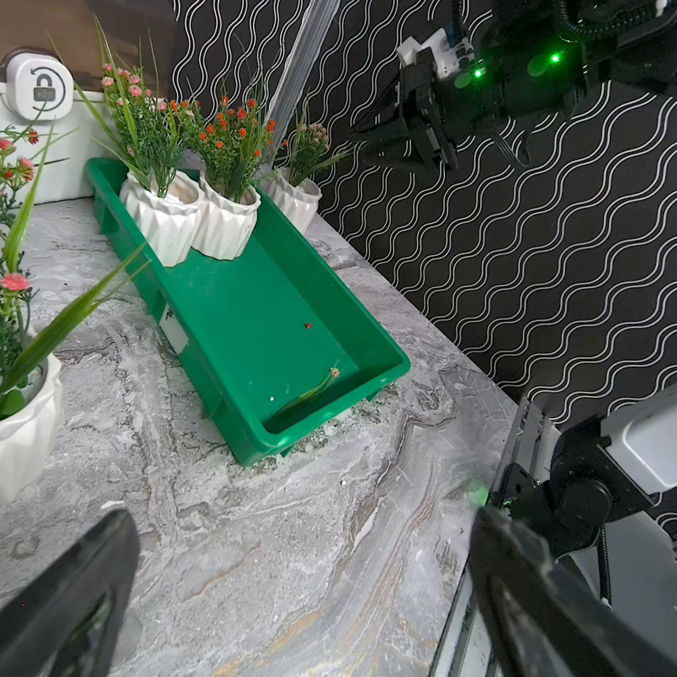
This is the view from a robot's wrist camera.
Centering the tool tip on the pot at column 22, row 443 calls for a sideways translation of 16.1 cm left.
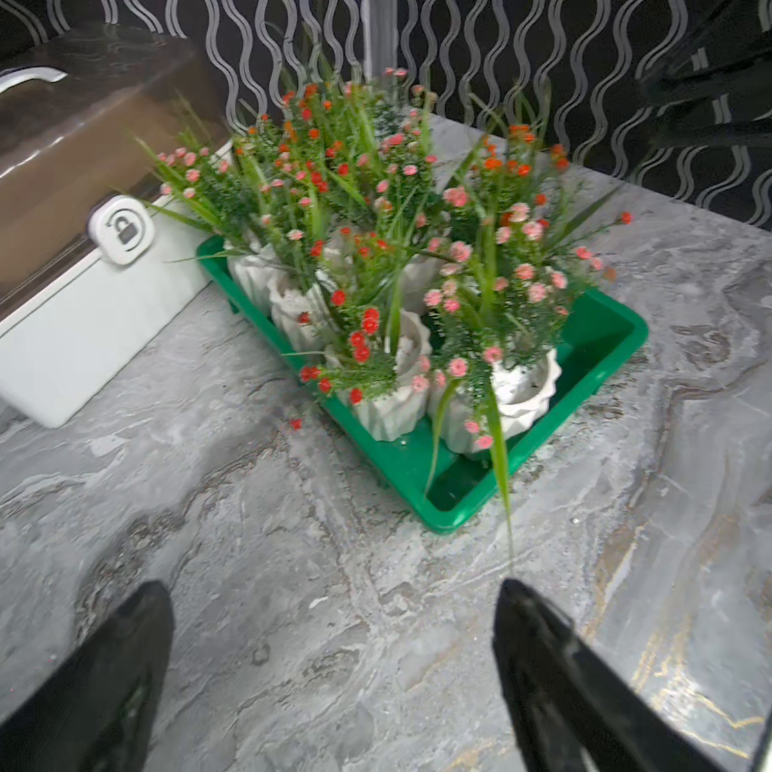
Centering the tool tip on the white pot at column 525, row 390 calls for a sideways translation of 14.2 cm right.
